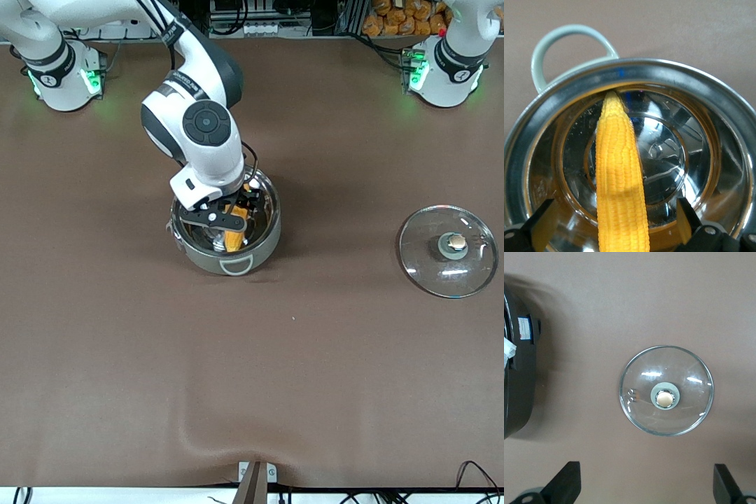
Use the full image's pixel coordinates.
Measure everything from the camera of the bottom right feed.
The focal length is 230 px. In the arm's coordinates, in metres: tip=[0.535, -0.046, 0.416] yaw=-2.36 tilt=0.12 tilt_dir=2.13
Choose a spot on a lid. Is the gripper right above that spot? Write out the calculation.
Lid: at (665, 370)
Going straight down, the gripper lands at: (661, 382)
Gap right in the image ≈ 0.010 m
Gap up in the image ≈ 0.025 m
Image right, in the arm's axes = (cos(yaw), sin(yaw)) = (cos(-2.36), sin(-2.36)) = (-0.710, -0.704)
Image up, in the arm's axes = (-sin(yaw), cos(yaw)) = (0.704, -0.710)
Move = gap right × image right + gap up × image up = 0.010 × (-0.710, -0.704) + 0.025 × (0.704, -0.710) = (0.011, -0.025) m
New position = tip + move = (0.535, -0.046) + (0.011, -0.025) = (0.546, -0.071) m
Length of the move = √(0.011² + (-0.025)²) = 0.027 m
Lined up (within 0.02 m)? 0.027 ≥ 0.02, so no
